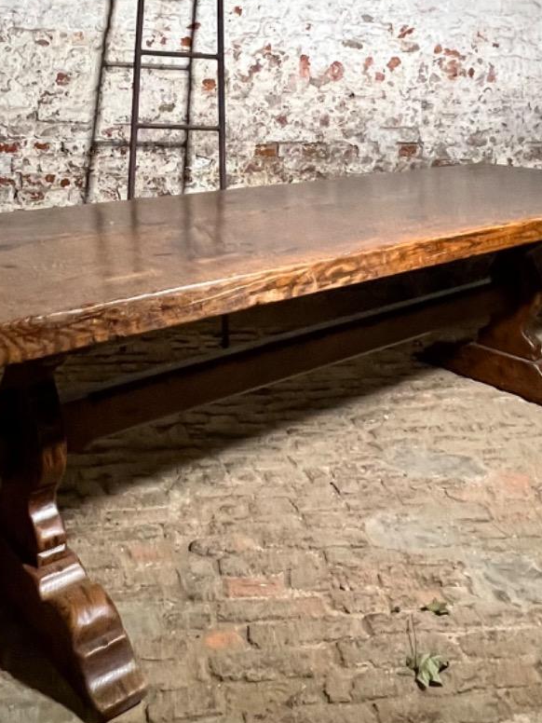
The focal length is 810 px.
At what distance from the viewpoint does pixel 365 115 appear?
147 inches

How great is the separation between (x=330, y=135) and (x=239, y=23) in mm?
641

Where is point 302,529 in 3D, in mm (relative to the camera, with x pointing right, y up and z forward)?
(79, -428, 2077)

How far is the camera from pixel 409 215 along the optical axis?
2.16m

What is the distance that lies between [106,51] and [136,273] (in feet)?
7.31

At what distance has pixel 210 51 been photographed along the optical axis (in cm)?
345

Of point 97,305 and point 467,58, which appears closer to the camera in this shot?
point 97,305

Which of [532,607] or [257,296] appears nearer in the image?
[257,296]

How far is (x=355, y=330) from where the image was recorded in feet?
7.92

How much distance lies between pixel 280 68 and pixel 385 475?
80.9 inches

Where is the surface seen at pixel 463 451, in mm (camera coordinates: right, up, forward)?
(595, -278, 2516)

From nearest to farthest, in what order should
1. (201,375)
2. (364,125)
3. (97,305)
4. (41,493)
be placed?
(97,305) → (41,493) → (201,375) → (364,125)

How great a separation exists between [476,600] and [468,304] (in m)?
1.24

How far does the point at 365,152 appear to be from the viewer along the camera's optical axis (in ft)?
12.5

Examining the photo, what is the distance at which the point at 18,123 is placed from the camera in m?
3.33

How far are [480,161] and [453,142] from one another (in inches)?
6.9

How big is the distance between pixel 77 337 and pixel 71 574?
62cm

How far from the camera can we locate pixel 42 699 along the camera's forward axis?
1.53 m

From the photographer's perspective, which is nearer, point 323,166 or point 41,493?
point 41,493

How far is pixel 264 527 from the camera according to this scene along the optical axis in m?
2.08

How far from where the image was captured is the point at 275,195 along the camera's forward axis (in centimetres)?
250

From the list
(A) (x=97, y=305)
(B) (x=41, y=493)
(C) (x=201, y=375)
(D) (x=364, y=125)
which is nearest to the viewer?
(A) (x=97, y=305)

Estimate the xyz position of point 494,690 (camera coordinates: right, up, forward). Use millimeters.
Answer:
(427, -627, 1565)
